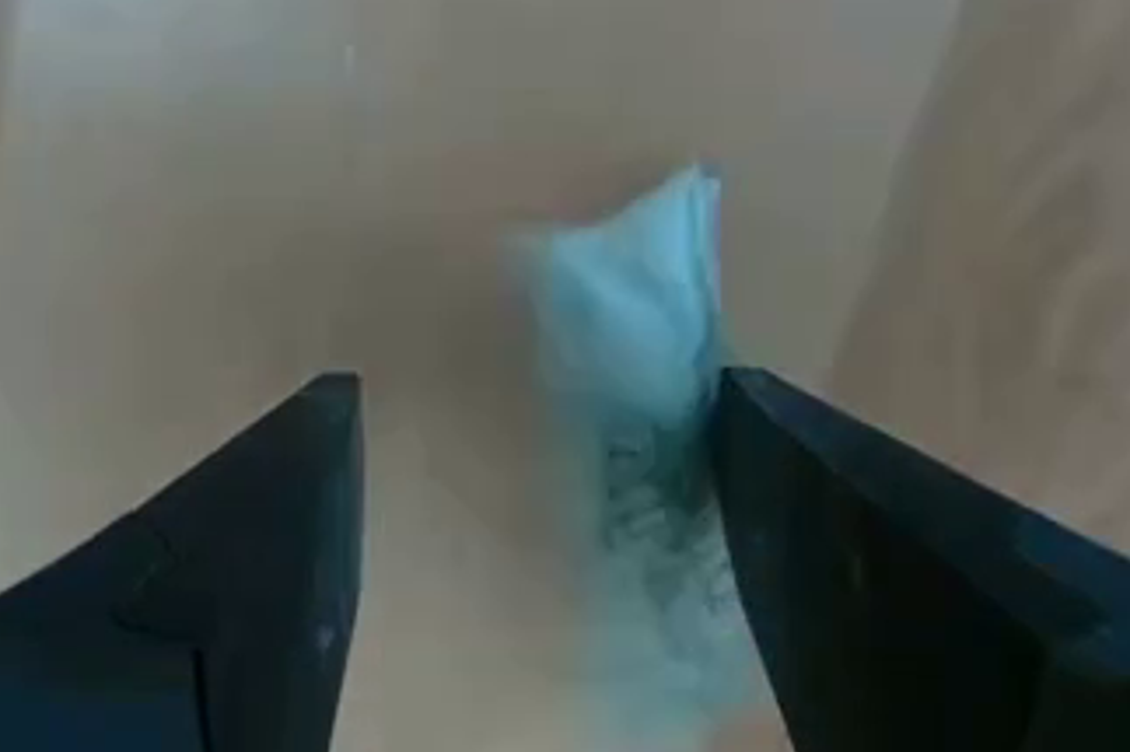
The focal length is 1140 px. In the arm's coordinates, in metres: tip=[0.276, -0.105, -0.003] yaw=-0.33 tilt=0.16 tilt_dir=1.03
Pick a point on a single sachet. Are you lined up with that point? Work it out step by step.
Single sachet: pixel (634, 302)
Going straight down, the gripper lands at: (544, 395)
Gap right in the image ≈ 0.009 m
Gap up in the image ≈ 0.011 m
Image right, in the arm's axes = (cos(yaw), sin(yaw)) = (cos(-0.33), sin(-0.33)) = (0.946, -0.324)
Image up, in the arm's axes = (-sin(yaw), cos(yaw)) = (0.324, 0.946)
Move = gap right · image right + gap up · image up = 0.009 · (0.946, -0.324) + 0.011 · (0.324, 0.946) = (0.012, 0.007) m
Target = tip + move = (0.276, -0.105) + (0.012, 0.007) = (0.288, -0.098) m
Length of the move = √(0.012² + 0.007²) = 0.014 m
Lined up (within 0.02 m)? 0.014 < 0.02, so yes
